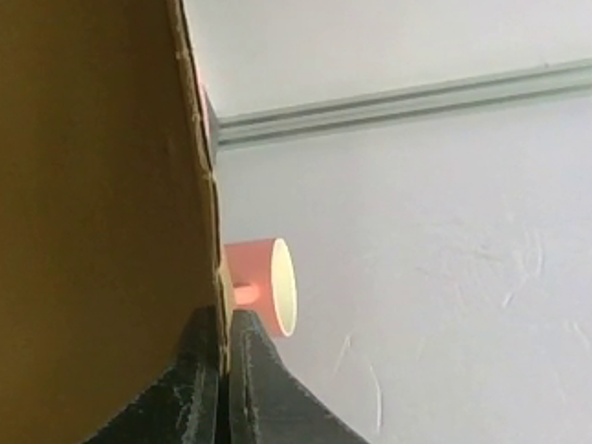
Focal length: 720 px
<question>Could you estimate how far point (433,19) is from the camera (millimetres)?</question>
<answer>767</answer>
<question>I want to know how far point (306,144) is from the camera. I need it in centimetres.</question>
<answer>84.9</answer>
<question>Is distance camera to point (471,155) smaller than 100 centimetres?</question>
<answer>Yes</answer>
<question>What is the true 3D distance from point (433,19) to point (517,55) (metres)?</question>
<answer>0.107</answer>
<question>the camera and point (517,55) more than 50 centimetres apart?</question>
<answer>Yes</answer>
